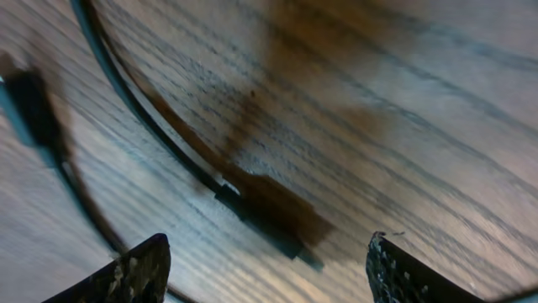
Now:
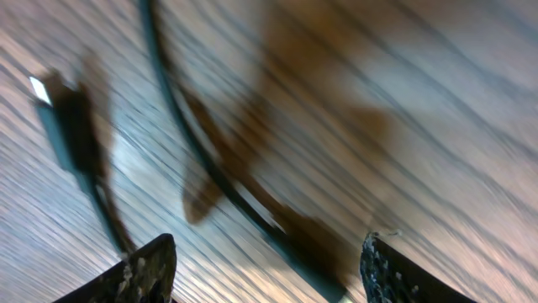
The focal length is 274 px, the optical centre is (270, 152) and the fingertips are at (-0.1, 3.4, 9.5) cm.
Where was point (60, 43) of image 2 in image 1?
[6, 26]
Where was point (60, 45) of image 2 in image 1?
[6, 29]
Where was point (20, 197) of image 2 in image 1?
out of view
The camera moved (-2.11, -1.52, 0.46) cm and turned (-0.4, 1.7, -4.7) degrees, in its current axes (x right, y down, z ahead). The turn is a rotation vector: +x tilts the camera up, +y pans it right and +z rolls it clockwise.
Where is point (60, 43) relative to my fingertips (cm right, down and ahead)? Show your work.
In image 1: (6, 26)
Lens distortion: small
With the camera's turn undone = (6, 26) rotated by (0.4, -1.7, 4.7) degrees = (1, -2)
Parallax in x = 1 − 60 = -59 px
Pixels from centre = 1 − 270 = -269 px
Depth = (focal length × move right − pixels from centre × move ahead) ÷ parallax = (274 × (-2.11) − (-269) × 0.46) ÷ (-59) = (-578.14 − (-123.74)) ÷ (-59) = -454.4 ÷ (-59) = 7.7 cm
Right of the camera = (x − centre x) × depth ÷ focal length = (60 − 270) × 7.7 ÷ 274 = -5.9 cm
Down from the camera = (y − centre y) × depth ÷ focal length = (43 − 152) × 7.7 ÷ 274 = -3.1 cm
Offset = (right, down, depth) − fingertips = (-5.9, -3.1, 7.7) − (-0.1, 3.4, 9.5) = (-5.8, -6.5, -1.8) cm
Between the fingers? no
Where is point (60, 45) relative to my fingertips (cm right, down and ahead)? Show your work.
In image 1: (6, 29)
Lens distortion: small
With the camera's turn undone = (6, 29) rotated by (0.4, -1.7, 4.7) degrees = (0, 1)
Parallax in x = 0 − 60 = -60 px
Pixels from centre = 0 − 270 = -270 px
Depth = (focal length × move right − pixels from centre × move ahead) ÷ parallax = (274 × (-2.11) − (-270) × 0.46) ÷ (-60) = (-578.14 − (-124.2)) ÷ (-60) = -453.94 ÷ (-60) = 7.6 cm
Right of the camera = (x − centre x) × depth ÷ focal length = (60 − 270) × 7.6 ÷ 274 = -5.8 cm
Down from the camera = (y − centre y) × depth ÷ focal length = (45 − 152) × 7.6 ÷ 274 = -3.0 cm
Offset = (right, down, depth) − fingertips = (-5.8, -3.0, 7.6) − (-0.1, 3.4, 9.5) = (-5.7, -6.4, -1.9) cm
Between the fingers? no
